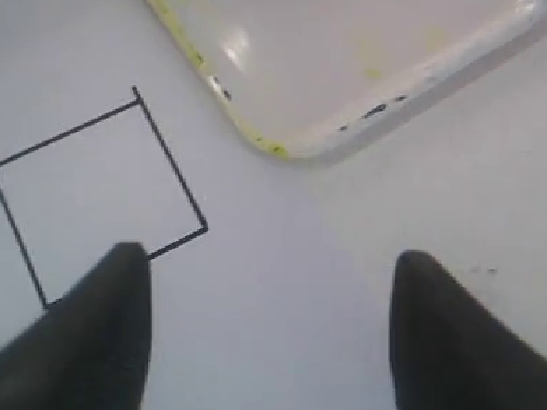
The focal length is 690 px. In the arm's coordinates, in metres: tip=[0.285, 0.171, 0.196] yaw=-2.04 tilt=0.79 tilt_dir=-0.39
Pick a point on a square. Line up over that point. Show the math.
Square: at (100, 185)
Where the gripper would land: (306, 395)
Error right in the image: about -0.102 m
Error up in the image: about 0.096 m
Image right, in the arm's axes = (cos(yaw), sin(yaw)) = (cos(-2.04), sin(-2.04)) = (-0.452, -0.892)
Image up, in the arm's axes = (-sin(yaw), cos(yaw)) = (0.892, -0.452)
Move = error right * image right + error up * image up = -0.102 * (-0.452, -0.892) + 0.096 * (0.892, -0.452) = (0.132, 0.048) m
New position = tip + move = (0.285, 0.171) + (0.132, 0.048) = (0.417, 0.219) m
Distance to move = sqrt(0.132^2 + 0.048^2) = 0.140 m
Lined up already (within 0.02 m)? 0.140 >= 0.02, so no
